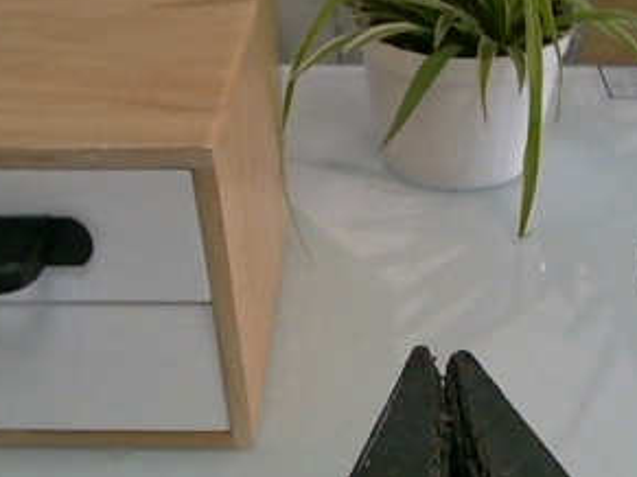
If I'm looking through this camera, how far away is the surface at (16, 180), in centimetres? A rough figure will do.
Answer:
41 cm
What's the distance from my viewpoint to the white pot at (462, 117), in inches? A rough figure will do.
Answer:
26 in
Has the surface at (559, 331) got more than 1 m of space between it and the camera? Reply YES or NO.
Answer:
NO
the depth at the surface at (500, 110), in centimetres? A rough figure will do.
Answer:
65 cm
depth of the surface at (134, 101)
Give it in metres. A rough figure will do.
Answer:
0.43 m
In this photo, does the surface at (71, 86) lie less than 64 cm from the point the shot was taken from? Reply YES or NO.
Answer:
YES
